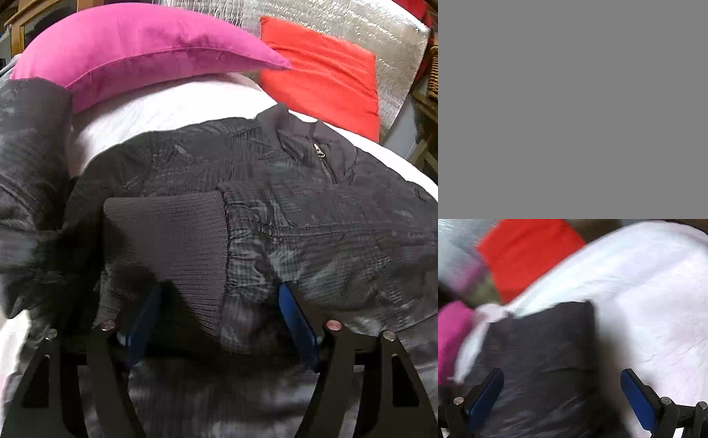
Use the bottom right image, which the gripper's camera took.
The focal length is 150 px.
<question>Out of the surface at (532,389) and the surface at (600,257), which is closer in?</question>
<answer>the surface at (532,389)</answer>
<question>Camera-to-surface at (526,312) range?</question>
<answer>373 mm</answer>
<question>how far is it the white sheet @ (680,301) to the surface at (532,389)</question>
<answer>241 mm</answer>
<question>Looking at this photo, is the surface at (606,336) farther from the camera than the surface at (473,336)?</question>
<answer>no</answer>
<question>Looking at this photo, what's the depth of the white sheet @ (680,301)?</question>
<answer>171 mm</answer>
<question>In this picture, how far from the camera is the surface at (489,240)?</question>
<answer>496 mm</answer>
